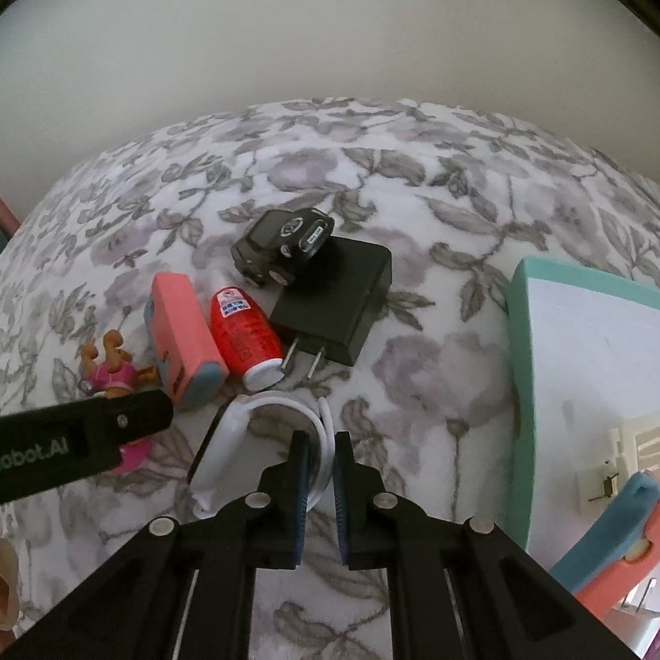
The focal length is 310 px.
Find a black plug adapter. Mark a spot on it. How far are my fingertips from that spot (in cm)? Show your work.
Where the fingertips would meet: pixel (319, 444), depth: about 12.9 cm
Black plug adapter: pixel (326, 312), depth: about 12.8 cm
Forward = object depth - fingertip depth = 12.8 - 12.9 = -0.1 cm
Right of the fingertips: about 0.3 cm
Down from the fingertips: about -5.5 cm
Distance = sqrt(forward^2 + right^2 + down^2) = sqrt((-0.1)^2 + 0.3^2 + (-5.5)^2) = 5.5 cm
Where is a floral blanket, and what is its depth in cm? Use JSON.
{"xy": [464, 193], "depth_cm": 17.8}
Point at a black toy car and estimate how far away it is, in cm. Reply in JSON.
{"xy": [281, 241], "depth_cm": 12.2}
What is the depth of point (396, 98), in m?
0.27
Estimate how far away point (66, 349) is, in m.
0.19
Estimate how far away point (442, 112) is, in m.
0.24
